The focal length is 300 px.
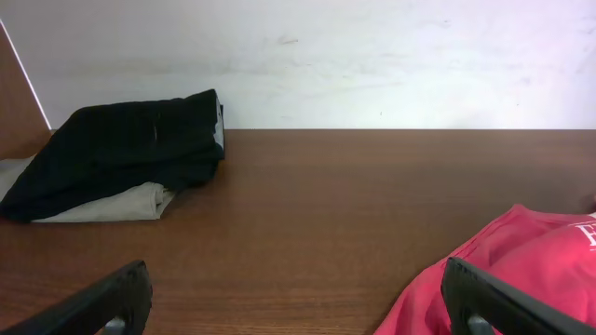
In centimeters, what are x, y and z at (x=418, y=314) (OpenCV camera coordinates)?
(10.2, 12.6, 25.7)

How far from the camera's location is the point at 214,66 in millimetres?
574

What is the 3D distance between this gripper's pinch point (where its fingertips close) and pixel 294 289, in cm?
21.2

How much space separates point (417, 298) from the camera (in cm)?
27.0

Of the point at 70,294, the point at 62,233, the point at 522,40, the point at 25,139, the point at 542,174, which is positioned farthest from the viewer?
the point at 25,139

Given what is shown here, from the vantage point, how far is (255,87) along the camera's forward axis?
592mm

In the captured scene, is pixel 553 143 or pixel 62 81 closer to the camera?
pixel 553 143

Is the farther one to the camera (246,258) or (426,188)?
(426,188)

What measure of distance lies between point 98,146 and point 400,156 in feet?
1.550

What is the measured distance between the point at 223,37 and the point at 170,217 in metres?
0.340

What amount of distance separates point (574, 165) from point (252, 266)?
20.01 inches

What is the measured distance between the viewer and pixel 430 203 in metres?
0.397

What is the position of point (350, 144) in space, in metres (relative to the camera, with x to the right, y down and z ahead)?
(0.093, -0.043, 0.555)

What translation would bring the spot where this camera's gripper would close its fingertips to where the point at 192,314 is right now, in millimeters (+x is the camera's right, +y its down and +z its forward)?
(-95, 99, 174)

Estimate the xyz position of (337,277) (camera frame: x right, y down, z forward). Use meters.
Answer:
(0.038, 0.109, 0.300)

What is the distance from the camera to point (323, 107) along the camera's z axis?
0.607 m

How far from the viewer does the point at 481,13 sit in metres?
0.506

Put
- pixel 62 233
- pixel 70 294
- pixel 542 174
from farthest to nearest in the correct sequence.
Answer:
pixel 542 174
pixel 62 233
pixel 70 294

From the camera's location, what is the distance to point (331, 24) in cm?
52.7

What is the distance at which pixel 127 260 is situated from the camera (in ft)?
1.079

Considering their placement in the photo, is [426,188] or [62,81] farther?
[62,81]

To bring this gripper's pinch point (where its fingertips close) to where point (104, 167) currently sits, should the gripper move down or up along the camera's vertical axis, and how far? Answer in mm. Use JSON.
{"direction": "up", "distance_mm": 35}

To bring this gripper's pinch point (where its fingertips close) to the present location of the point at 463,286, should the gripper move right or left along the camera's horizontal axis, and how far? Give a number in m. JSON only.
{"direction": "right", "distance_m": 0.047}

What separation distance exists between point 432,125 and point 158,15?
1.833 ft

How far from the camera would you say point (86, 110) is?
0.536 meters

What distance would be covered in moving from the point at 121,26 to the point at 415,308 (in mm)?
636

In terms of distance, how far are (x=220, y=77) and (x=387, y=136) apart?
0.343 meters
